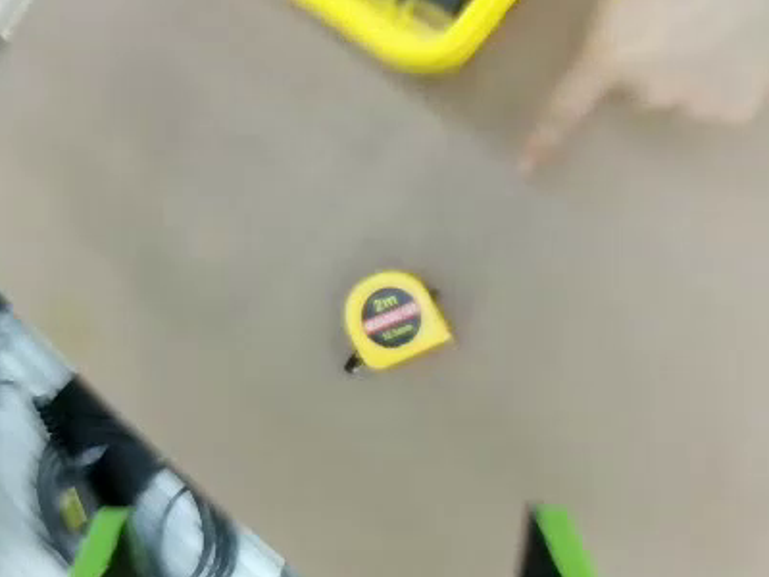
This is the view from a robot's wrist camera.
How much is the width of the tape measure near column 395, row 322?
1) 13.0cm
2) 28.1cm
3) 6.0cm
3
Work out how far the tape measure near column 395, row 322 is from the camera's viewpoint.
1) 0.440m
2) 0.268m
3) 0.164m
1
